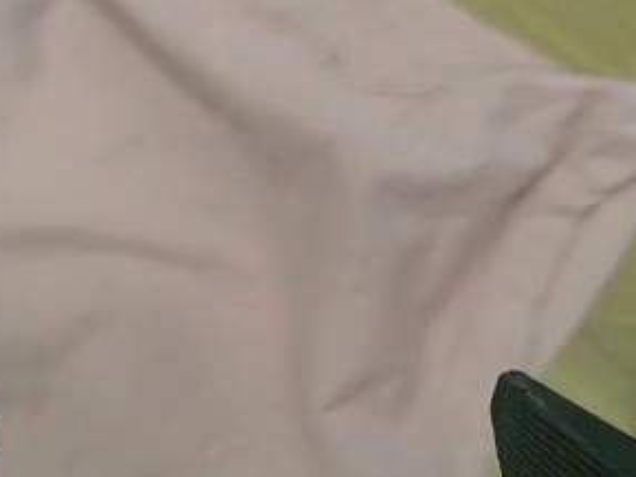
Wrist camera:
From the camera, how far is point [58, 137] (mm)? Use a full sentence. Seen from the camera, point [58, 137] lies at a depth of 359 millimeters.
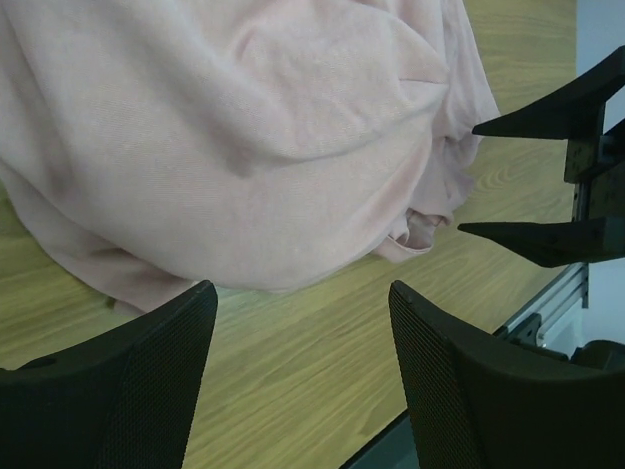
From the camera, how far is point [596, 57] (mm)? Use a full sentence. Seen from the camera, point [596, 57] lies at a depth of 588 millimeters.
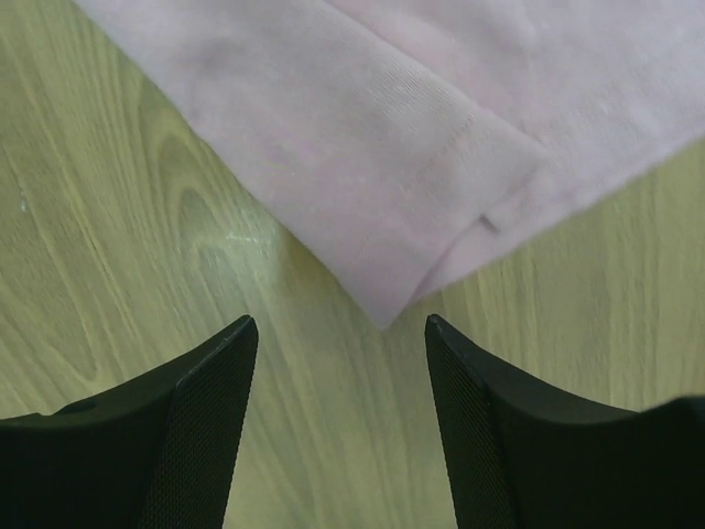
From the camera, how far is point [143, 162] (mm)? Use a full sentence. Seen from the camera, point [143, 162] lies at a depth of 163 millimeters.
